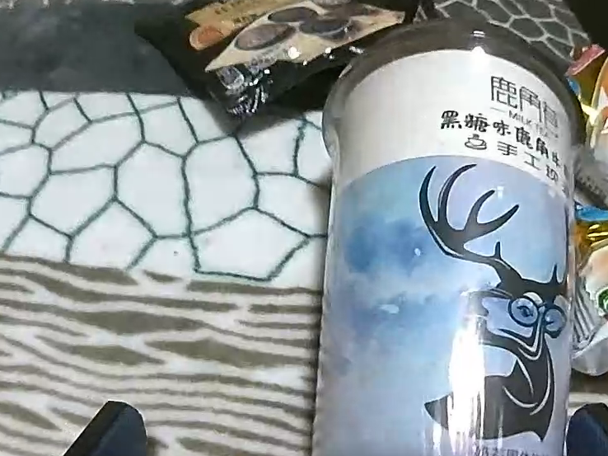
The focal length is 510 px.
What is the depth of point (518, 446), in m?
0.088
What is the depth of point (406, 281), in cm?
10.3
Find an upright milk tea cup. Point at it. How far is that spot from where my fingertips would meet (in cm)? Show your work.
Where the fingertips would meet: pixel (353, 396), depth: about 13.1 cm
Upright milk tea cup: pixel (441, 291), depth: about 9.9 cm
Forward = object depth - fingertip depth = 9.9 - 13.1 = -3.2 cm
Right of the fingertips: about 1.7 cm
Down from the fingertips: about -2.9 cm
Straight-line distance = sqrt(forward^2 + right^2 + down^2) = sqrt((-3.2)^2 + 1.7^2 + (-2.9)^2) = 4.6 cm
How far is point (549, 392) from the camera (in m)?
0.096
